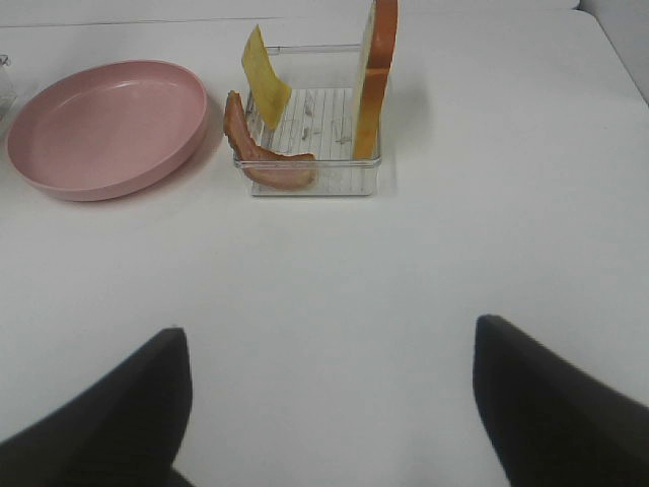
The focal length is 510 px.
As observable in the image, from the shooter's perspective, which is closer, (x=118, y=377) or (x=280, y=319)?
(x=118, y=377)

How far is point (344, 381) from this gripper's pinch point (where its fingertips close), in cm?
25.3

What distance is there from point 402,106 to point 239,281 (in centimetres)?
27.2

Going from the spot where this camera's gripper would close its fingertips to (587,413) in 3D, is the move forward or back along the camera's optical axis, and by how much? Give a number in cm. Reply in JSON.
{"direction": "back", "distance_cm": 4.5}

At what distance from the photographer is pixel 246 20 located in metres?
0.681

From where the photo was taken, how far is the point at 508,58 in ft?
1.969

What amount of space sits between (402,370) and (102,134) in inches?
15.49

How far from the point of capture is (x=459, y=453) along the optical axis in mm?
326

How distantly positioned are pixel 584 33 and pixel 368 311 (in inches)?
18.61

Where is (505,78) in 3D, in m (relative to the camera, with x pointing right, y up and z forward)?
(0.205, 0.166, 0.577)

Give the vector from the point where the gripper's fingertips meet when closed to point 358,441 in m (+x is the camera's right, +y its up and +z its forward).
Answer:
(0.022, -0.110, 0.213)

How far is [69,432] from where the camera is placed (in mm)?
74

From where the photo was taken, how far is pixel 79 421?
0.253 feet

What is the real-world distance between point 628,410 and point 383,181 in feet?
1.361

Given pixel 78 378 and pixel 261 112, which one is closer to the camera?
pixel 78 378

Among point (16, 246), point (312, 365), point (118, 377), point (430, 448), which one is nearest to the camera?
point (118, 377)

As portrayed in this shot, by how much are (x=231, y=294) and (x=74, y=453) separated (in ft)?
1.138

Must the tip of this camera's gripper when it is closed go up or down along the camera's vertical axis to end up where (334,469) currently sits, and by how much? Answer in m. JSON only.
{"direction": "down", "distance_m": 0.123}

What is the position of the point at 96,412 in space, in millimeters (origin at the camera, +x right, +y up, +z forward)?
(-35, -29, 80)

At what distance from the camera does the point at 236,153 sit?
44.8 cm

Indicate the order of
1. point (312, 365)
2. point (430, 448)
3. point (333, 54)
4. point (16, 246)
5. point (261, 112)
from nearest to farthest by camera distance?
point (430, 448) < point (312, 365) < point (16, 246) < point (261, 112) < point (333, 54)

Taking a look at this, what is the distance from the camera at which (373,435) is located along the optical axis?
33.6 cm

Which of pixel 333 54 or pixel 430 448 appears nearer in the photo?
pixel 430 448

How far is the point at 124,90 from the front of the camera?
587mm

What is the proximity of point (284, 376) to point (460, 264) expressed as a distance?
170 mm

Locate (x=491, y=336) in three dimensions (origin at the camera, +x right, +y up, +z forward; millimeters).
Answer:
(35, -23, 106)

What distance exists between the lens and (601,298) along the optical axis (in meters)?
0.393
